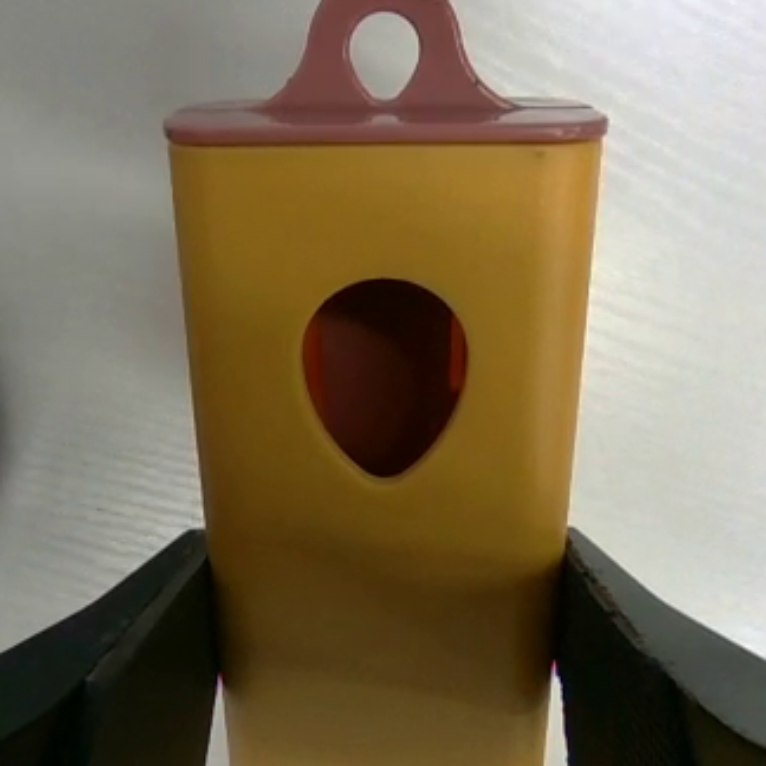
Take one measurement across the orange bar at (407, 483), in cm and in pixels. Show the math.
Physical size ≈ 4.8 cm
Edges: (202, 483), (568, 483)
Apparent size = 568 - 202 = 366 px
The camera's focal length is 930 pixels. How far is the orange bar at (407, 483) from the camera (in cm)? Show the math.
Depth = focal length · physical size / apparent size = 930 · 4.8 / 366 = 12.2 cm
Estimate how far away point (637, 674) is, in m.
0.092
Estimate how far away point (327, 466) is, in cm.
11.7
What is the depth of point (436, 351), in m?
0.116
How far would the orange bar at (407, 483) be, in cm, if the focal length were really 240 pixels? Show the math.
Depth = focal length · physical size / apparent size = 240 · 4.8 / 366 = 3.1 cm
